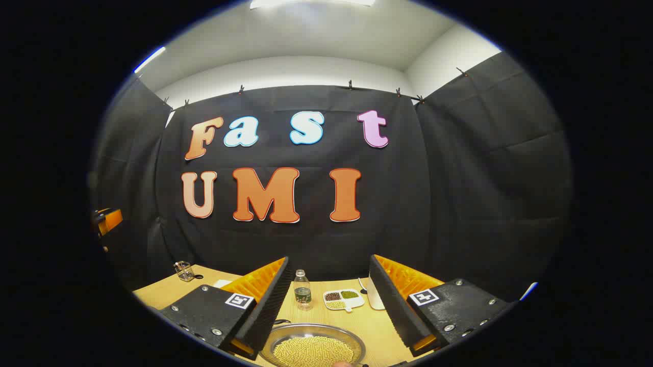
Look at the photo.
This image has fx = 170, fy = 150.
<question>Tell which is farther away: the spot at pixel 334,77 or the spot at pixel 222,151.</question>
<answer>spot at pixel 334,77</answer>
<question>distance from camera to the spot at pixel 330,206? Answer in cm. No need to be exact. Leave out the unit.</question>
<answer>82</answer>
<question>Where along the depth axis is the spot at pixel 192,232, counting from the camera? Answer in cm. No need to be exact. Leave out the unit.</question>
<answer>68</answer>
